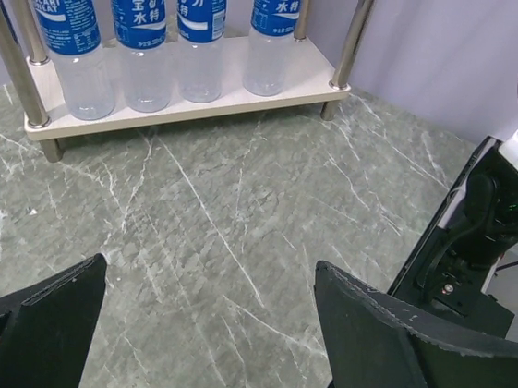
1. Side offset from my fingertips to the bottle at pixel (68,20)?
Roughly 170 mm to the left.
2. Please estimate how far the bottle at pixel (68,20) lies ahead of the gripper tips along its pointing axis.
339 mm forward.
